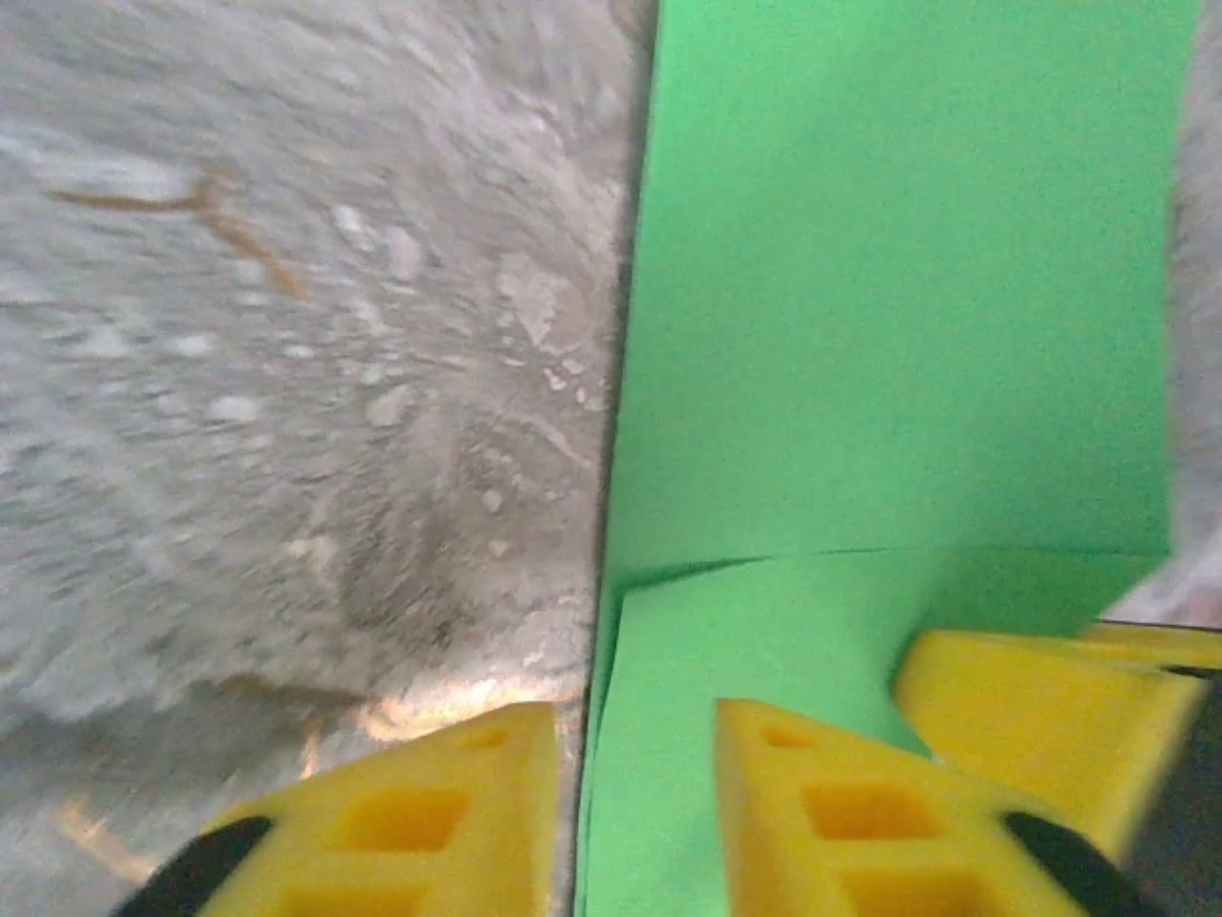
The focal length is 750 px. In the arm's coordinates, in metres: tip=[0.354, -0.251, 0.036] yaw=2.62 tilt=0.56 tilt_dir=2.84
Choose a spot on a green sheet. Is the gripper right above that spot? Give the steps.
Green sheet: pixel (892, 362)
Spot straight below the gripper: (558, 662)
Offset right in the picture ≈ 0.061 m
Offset up in the picture ≈ 0.038 m
Picture right, in the arm's axes = (cos(yaw), sin(yaw)) = (cos(2.62), sin(2.62)) = (-0.867, 0.498)
Picture up, in the arm's axes = (-sin(yaw), cos(yaw)) = (-0.498, -0.867)
Move = offset right × picture right + offset up × picture up = 0.061 × (-0.867, 0.498) + 0.038 × (-0.498, -0.867) = (-0.072, -0.003) m
Target = tip + move = (0.354, -0.251) + (-0.072, -0.003) = (0.282, -0.254) m
Distance to move = √((-0.072)² + (-0.003)²) = 0.072 m
Lined up (within 0.02 m)? 0.072 ≥ 0.02, so no
